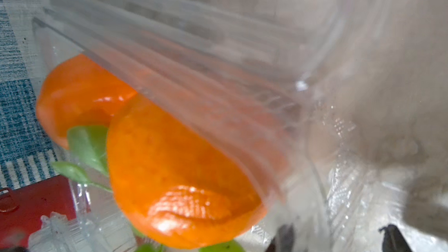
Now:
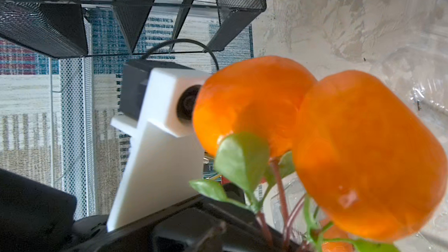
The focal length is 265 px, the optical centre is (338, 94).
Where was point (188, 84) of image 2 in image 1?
moved
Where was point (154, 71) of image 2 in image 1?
moved
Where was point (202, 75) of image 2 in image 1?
moved
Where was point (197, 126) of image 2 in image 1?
moved
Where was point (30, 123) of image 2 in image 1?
out of view
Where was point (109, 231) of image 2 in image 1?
moved
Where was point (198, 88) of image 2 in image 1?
moved
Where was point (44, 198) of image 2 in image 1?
moved
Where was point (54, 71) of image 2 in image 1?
out of view
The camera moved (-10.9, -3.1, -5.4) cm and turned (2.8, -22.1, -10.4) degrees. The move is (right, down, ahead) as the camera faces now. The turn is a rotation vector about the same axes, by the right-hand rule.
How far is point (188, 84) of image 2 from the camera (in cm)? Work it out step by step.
In image 1: it moved, so can't triangulate
Depth ≈ 12.3 cm
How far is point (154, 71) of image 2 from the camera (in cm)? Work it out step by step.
In image 1: it moved, so can't triangulate
Depth ≈ 12.7 cm
